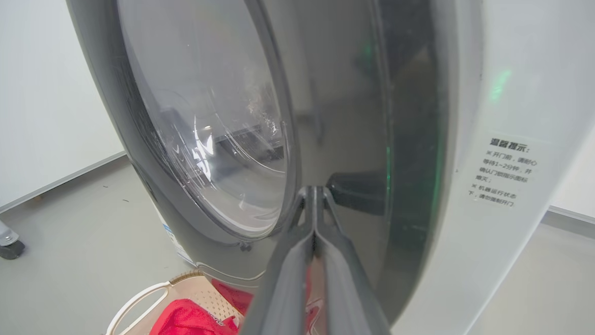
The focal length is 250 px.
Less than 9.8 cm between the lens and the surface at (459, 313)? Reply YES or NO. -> NO
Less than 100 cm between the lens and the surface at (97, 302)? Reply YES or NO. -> YES
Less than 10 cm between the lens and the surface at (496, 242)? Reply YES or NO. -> NO
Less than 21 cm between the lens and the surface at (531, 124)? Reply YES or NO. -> YES
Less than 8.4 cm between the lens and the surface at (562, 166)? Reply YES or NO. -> NO
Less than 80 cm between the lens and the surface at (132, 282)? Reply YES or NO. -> YES
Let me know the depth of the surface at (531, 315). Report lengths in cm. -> ~47.7 cm
